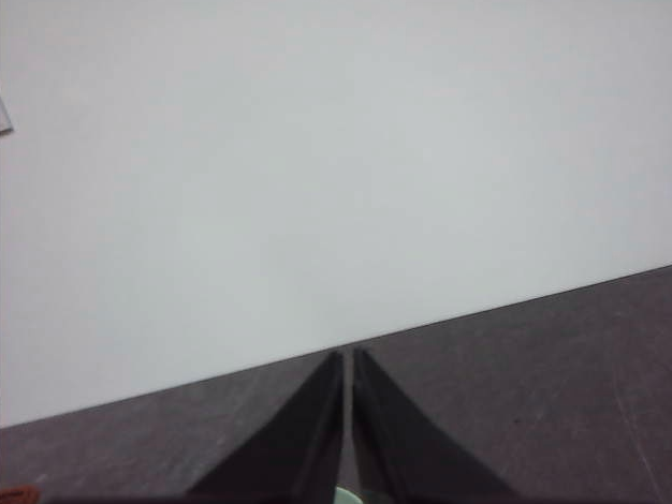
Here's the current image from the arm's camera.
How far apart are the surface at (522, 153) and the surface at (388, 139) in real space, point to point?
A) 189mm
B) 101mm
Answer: A) 189mm
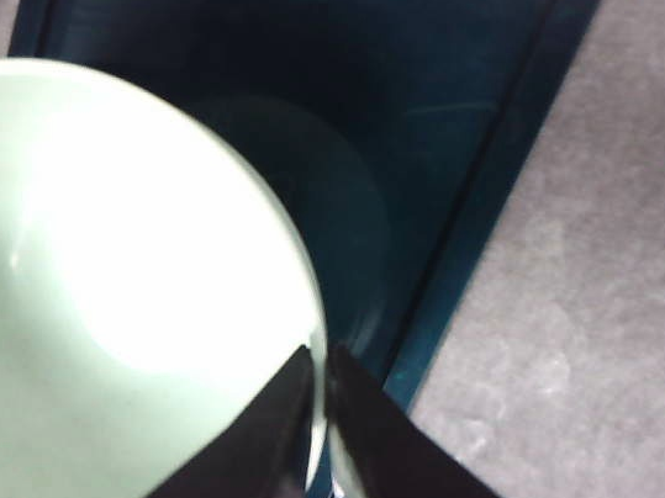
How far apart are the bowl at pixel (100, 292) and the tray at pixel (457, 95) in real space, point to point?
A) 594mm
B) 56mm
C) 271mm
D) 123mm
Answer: D) 123mm
